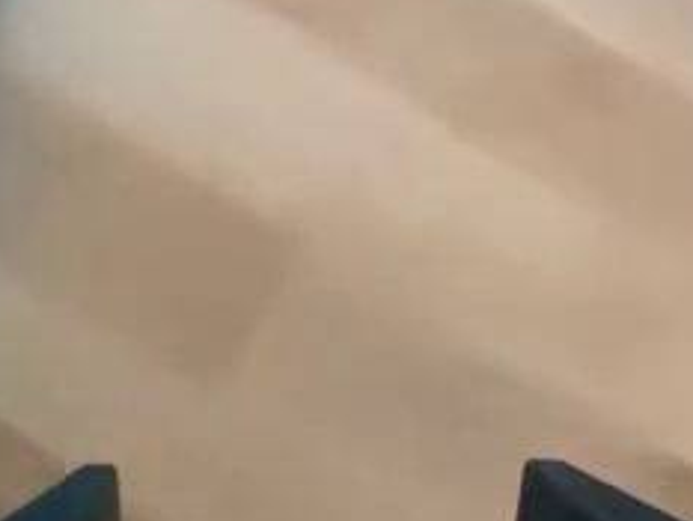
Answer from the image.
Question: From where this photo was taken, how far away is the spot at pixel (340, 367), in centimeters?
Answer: 23.2 cm

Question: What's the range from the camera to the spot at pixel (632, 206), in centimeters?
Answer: 25.9 cm

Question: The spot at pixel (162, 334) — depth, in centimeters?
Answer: 22.5 cm

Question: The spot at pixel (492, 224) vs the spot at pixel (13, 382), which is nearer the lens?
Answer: the spot at pixel (13, 382)

